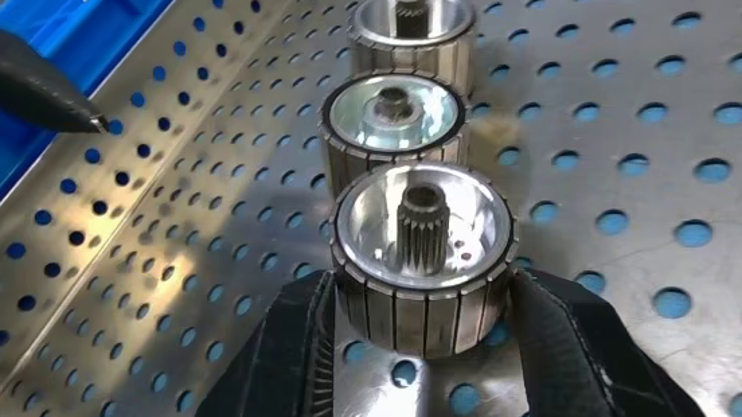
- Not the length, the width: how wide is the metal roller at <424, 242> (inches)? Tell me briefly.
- It measures about 1.3 inches.
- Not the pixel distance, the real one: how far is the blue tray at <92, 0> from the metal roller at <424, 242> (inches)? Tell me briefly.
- 8.0 inches
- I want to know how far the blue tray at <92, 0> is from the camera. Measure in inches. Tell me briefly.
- The depth is 8.6 inches.
